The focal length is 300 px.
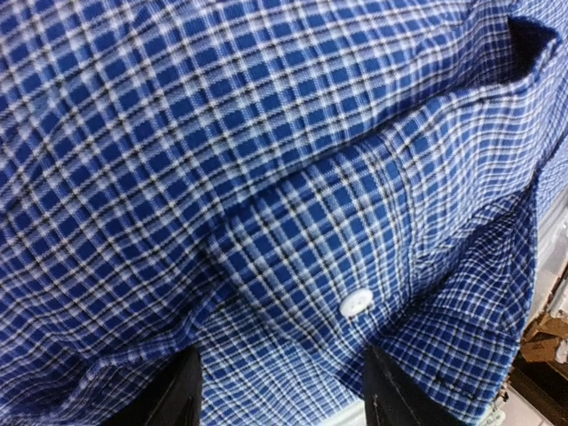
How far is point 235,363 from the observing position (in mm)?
102

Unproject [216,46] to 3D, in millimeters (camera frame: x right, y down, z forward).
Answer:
(-15, -37, 62)

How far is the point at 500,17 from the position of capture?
0.087 meters

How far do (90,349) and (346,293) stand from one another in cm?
8.5

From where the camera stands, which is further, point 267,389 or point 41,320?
point 267,389

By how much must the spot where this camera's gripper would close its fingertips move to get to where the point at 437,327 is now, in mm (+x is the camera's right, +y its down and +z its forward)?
(69, 1, 20)

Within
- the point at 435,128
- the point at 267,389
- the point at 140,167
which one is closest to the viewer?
the point at 140,167

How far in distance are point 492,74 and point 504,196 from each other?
58 mm

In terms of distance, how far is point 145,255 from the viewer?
73mm

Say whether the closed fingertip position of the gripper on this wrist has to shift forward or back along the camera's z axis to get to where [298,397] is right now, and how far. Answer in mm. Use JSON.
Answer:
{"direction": "forward", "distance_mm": 29}

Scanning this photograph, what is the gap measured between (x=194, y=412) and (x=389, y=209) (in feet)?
0.296

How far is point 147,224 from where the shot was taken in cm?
7.0

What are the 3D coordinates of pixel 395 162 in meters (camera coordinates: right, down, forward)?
(0.034, -0.014, 0.085)

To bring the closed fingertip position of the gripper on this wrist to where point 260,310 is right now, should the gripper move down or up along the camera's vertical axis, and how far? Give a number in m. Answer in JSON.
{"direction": "up", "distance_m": 0.021}

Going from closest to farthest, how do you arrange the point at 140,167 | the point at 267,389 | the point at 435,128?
the point at 140,167
the point at 435,128
the point at 267,389

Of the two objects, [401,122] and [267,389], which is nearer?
[401,122]

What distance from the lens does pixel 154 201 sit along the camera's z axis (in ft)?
0.227

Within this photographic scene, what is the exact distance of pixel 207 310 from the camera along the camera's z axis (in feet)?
0.292

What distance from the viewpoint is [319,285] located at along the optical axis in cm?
8.9

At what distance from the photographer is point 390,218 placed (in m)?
0.089

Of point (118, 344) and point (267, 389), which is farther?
point (267, 389)

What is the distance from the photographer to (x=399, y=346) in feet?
0.384

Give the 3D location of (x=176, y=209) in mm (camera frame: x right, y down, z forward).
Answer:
(-26, 0, 72)

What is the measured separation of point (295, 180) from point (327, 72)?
0.030m

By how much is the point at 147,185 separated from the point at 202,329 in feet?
0.170

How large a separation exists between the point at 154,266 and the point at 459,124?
0.105 metres

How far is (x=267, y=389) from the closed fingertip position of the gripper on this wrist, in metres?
0.032
